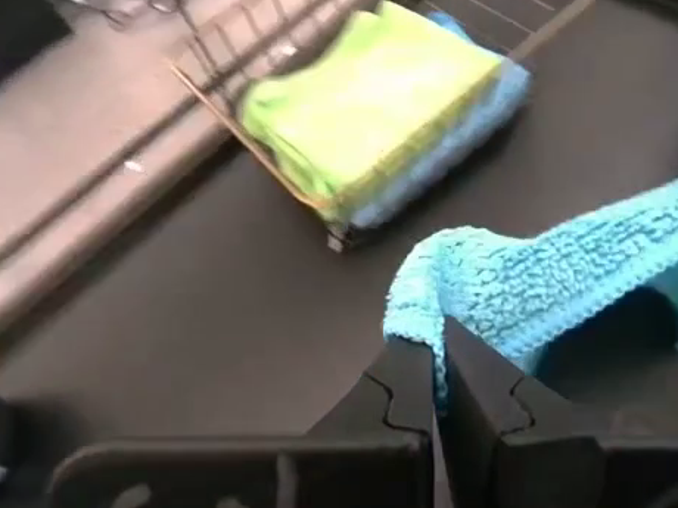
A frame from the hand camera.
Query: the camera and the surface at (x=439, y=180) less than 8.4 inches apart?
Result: nope
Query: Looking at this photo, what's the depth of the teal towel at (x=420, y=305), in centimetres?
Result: 10.4 centimetres
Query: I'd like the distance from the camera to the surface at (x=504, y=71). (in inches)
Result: 16.1 inches
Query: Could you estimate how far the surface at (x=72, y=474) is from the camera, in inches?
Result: 1.5 inches
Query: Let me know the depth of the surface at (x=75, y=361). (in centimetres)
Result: 42.9 centimetres
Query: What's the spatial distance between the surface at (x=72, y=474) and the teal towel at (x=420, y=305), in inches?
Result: 3.0 inches
